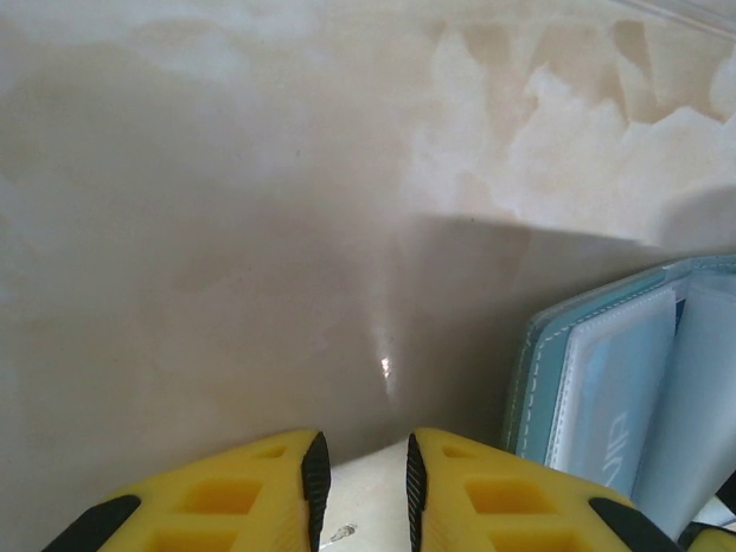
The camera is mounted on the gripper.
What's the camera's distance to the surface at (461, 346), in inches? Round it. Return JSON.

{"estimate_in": 4}

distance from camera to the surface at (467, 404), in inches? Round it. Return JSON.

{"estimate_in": 4}

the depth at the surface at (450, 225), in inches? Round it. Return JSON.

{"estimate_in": 4}

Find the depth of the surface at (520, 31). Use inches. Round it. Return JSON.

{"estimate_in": 3}

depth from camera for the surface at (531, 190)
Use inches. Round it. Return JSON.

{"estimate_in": 4}

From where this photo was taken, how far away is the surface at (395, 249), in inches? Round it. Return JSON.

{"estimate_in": 3}

